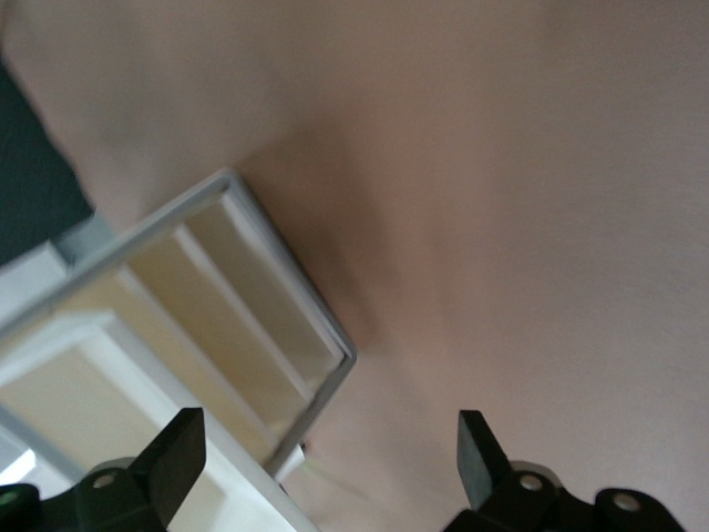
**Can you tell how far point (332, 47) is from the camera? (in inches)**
12.1 inches

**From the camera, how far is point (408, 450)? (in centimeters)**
65.3 centimeters

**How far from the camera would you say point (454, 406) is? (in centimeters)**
50.7 centimeters

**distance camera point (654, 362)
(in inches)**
12.5 inches

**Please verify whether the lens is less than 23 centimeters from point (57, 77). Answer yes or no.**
No

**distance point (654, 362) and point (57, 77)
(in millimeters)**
730 millimeters

